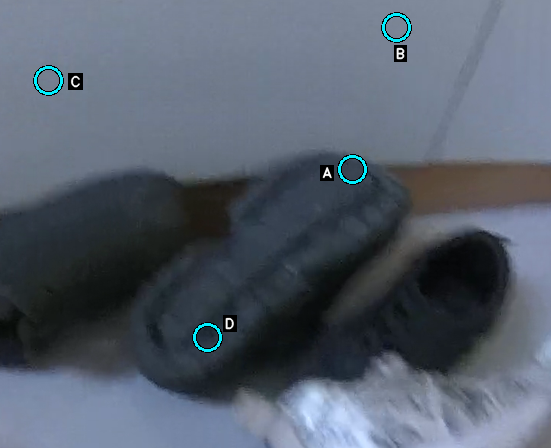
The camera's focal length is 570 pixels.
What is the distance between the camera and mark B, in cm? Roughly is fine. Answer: Roughly 42 centimeters.
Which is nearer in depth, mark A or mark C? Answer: That's mark C.
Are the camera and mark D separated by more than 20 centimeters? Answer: yes
